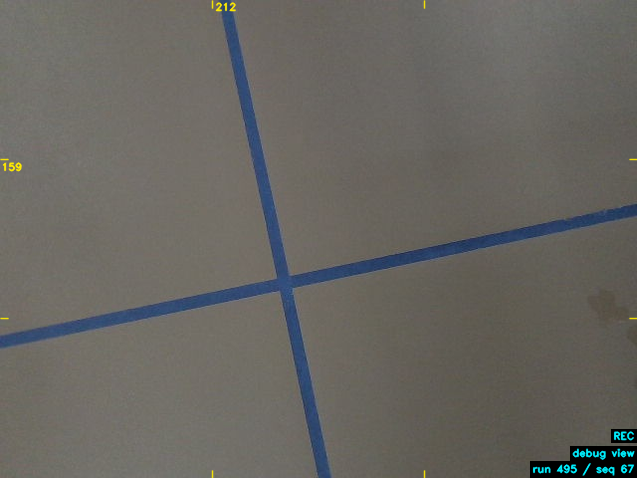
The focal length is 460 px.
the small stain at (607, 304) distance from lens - 0.37 meters
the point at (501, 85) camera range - 0.38 meters
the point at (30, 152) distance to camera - 0.37 meters
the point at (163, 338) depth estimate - 0.37 meters
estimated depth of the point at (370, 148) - 0.38 meters
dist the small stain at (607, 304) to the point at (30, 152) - 0.48 meters
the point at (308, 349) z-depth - 0.37 meters
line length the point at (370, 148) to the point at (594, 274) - 0.21 meters
